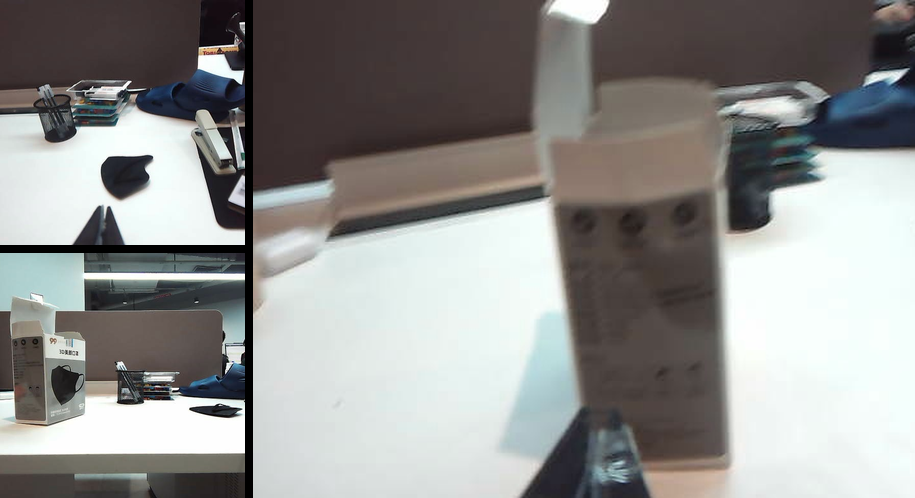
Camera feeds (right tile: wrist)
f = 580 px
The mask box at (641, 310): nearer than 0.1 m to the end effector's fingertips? no
